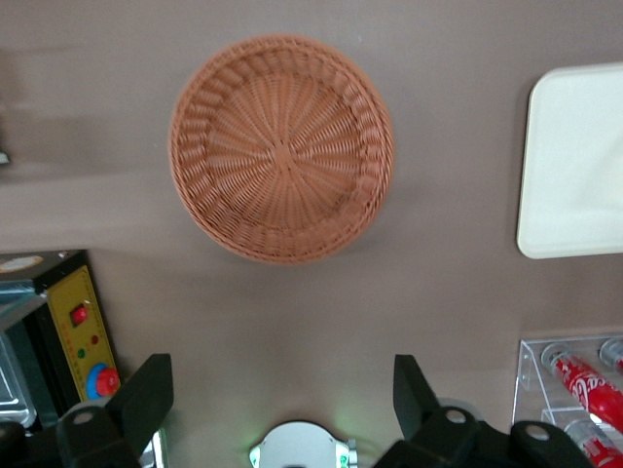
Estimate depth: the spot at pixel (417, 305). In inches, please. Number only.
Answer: 24.4
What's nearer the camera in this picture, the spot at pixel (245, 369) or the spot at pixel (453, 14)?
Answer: spot at pixel (453, 14)
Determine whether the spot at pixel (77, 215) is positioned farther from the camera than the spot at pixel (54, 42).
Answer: Yep
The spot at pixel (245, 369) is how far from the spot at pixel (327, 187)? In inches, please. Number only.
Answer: 13.9
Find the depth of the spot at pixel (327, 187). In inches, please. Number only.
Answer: 21.7
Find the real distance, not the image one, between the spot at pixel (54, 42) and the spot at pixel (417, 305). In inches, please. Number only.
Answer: 25.4
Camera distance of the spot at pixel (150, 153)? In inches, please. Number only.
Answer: 21.5
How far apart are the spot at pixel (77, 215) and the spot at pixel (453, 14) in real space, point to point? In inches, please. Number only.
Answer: 24.0
